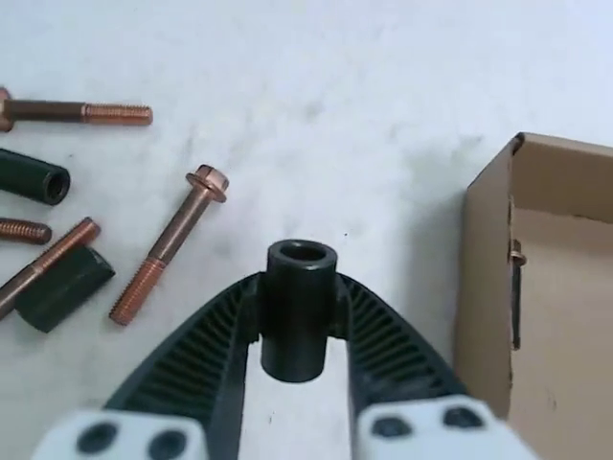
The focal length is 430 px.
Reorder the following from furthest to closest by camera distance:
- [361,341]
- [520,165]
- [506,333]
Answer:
[520,165]
[506,333]
[361,341]

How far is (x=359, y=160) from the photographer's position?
24.7cm

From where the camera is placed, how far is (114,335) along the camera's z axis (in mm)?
196

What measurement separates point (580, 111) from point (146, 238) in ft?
0.895

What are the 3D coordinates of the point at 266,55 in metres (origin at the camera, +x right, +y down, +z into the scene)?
(-0.030, -0.110, 0.273)

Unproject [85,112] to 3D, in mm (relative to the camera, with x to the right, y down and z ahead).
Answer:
(-121, -62, 228)

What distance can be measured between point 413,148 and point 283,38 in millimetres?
111

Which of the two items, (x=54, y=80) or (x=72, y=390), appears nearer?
(x=72, y=390)

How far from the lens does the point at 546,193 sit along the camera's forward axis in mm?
235

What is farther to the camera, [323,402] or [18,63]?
[18,63]

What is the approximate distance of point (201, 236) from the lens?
21.8 centimetres

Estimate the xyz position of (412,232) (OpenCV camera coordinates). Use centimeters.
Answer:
(5.3, 0.1, 23.3)

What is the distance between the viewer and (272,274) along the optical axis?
0.399 feet

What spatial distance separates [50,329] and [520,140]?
0.230 m

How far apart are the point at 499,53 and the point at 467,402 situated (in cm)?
27.4

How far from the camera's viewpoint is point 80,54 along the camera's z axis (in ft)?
0.846

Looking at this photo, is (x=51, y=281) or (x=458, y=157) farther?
(x=458, y=157)

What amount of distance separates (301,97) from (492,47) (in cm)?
13.8

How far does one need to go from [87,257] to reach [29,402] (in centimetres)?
6.5

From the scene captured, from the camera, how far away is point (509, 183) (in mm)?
196

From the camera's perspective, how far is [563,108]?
27.6 centimetres

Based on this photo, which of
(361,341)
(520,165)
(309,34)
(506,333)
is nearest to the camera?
(361,341)

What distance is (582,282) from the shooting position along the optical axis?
0.237 m
